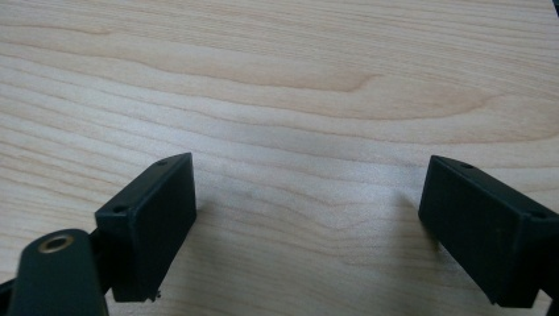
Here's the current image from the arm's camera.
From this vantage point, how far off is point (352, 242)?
Approximately 126 millimeters.

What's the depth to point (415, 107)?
Approximately 152 millimeters.

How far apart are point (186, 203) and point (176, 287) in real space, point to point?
Approximately 52 millimeters.

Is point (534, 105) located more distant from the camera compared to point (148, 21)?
No.

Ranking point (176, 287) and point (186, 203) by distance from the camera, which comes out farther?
Point (176, 287).

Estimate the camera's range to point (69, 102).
Approximately 156 millimeters.

